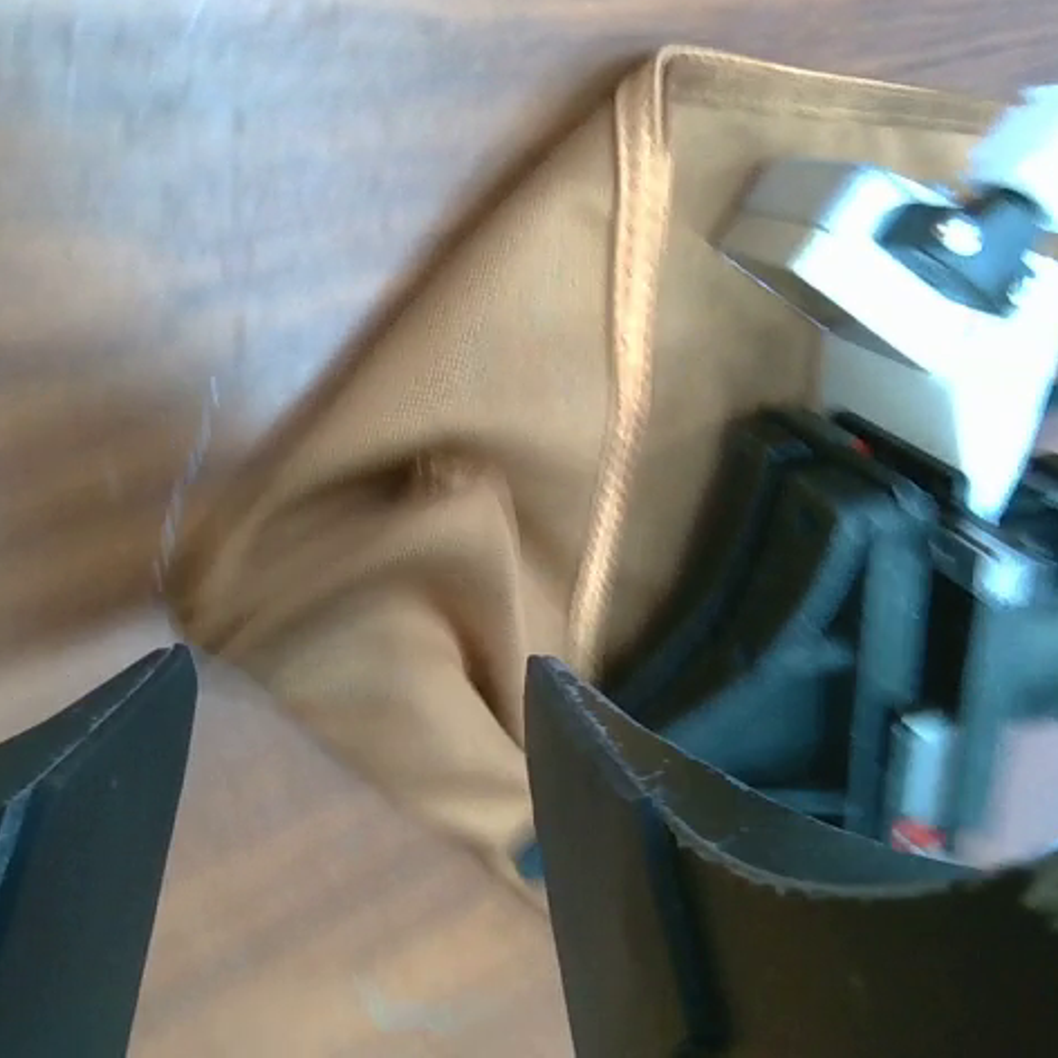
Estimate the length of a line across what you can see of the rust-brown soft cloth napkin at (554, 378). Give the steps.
Real size: about 17.7 cm
Edges: (325, 743), (755, 60)
Apparent size = sqrt((755 - 325)^2 + (743 - 60)^2) = 807 px
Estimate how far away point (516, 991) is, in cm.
27.6
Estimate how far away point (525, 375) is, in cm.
18.3
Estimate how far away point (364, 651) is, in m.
0.18
